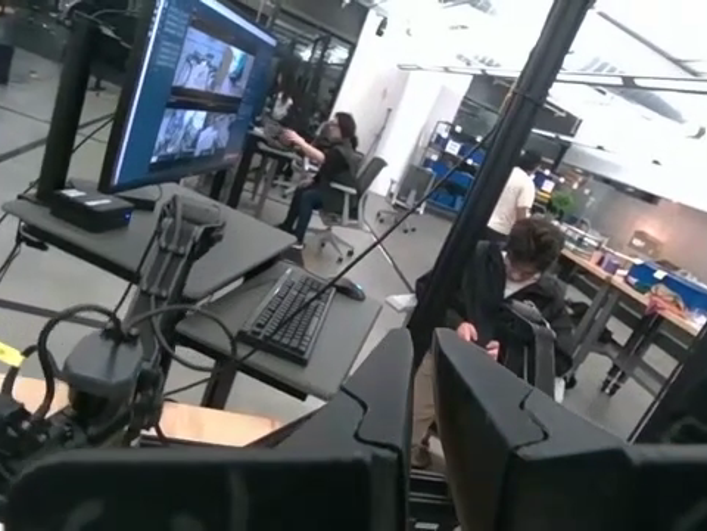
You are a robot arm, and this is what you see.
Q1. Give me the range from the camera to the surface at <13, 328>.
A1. About 2.30 m from the camera.

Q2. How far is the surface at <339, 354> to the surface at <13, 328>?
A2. I get 1.96 m.

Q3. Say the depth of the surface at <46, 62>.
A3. Somewhere near 5.81 m.

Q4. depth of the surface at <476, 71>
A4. That's 5.24 m.

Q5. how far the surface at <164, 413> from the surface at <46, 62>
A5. They're about 6.54 m apart.

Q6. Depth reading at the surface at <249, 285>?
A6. 1.26 m.

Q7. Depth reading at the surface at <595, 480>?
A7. Close to 0.04 m.

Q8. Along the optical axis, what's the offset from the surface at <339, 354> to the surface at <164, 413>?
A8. Approximately -0.28 m.

